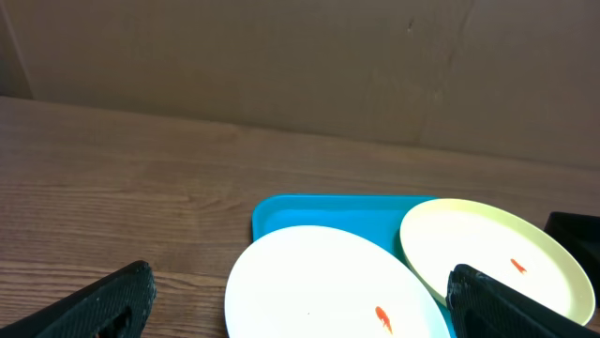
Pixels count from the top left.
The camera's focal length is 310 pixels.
### Is the spot at (140, 312) more distant from the camera than 2 in? Answer yes or no.
yes

### How far from the camera would you say the spot at (163, 122) is? (in inches)
22.1 in

### what depth is the spot at (388, 222) at
(in inches)
15.6 in

